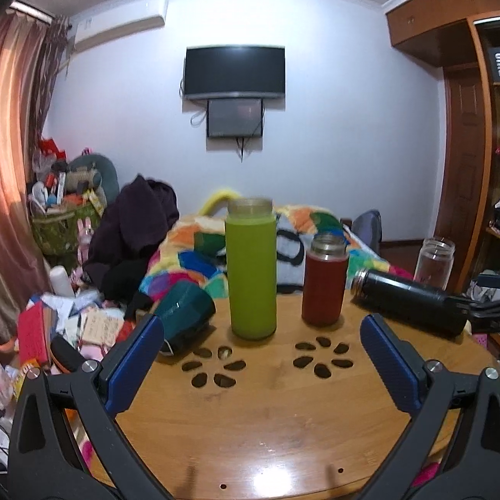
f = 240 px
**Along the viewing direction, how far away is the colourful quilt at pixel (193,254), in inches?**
~31.0 inches

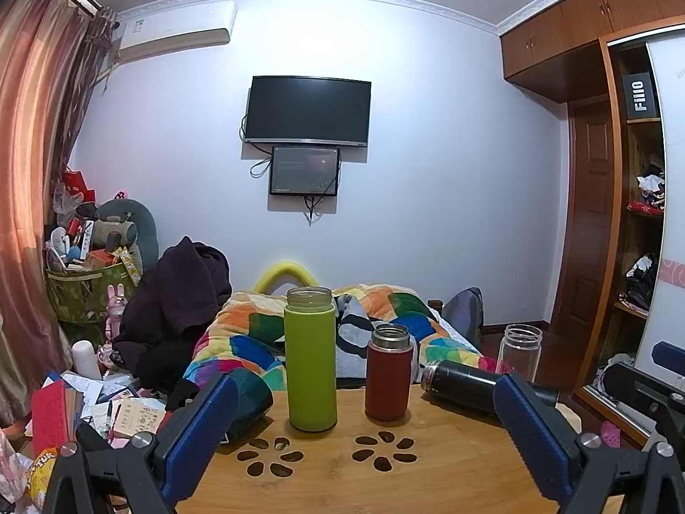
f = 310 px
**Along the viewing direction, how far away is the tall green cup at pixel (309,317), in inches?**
~13.2 inches

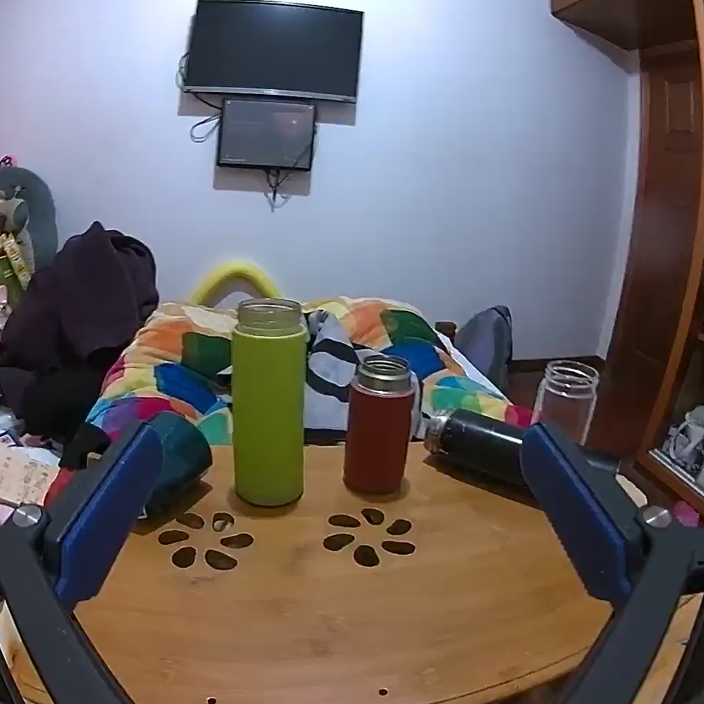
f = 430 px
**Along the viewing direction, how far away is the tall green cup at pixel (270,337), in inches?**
~13.0 inches

